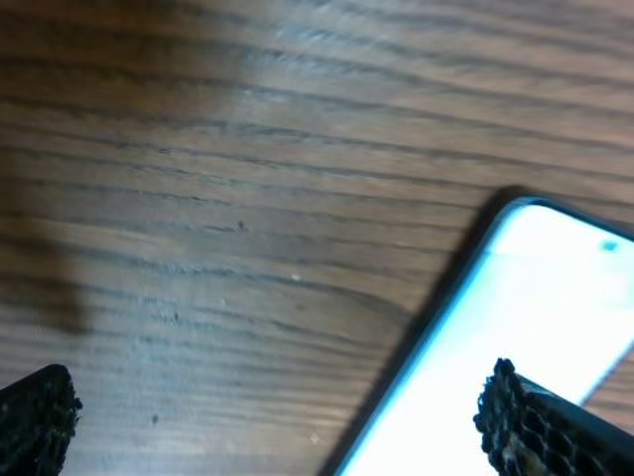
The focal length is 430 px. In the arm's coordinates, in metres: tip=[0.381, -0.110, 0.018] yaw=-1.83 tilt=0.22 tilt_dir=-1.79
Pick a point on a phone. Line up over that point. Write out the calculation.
Phone: pixel (559, 284)
Going straight down, the gripper lands at: (264, 327)
Offset right in the picture ≈ 0.084 m
Offset up in the picture ≈ 0.009 m
Picture right, in the arm's axes = (cos(yaw), sin(yaw)) = (cos(-1.83), sin(-1.83)) = (-0.256, -0.967)
Picture up, in the arm's axes = (-sin(yaw), cos(yaw)) = (0.967, -0.256)
Move = offset right × picture right + offset up × picture up = 0.084 × (-0.256, -0.967) + 0.009 × (0.967, -0.256) = (-0.013, -0.084) m
Goal = tip + move = (0.381, -0.110) + (-0.013, -0.084) = (0.368, -0.194) m
Distance to move = √((-0.013)² + (-0.084)²) = 0.085 m
Lined up before the move (within 0.02 m)? 0.085 ≥ 0.02, so no
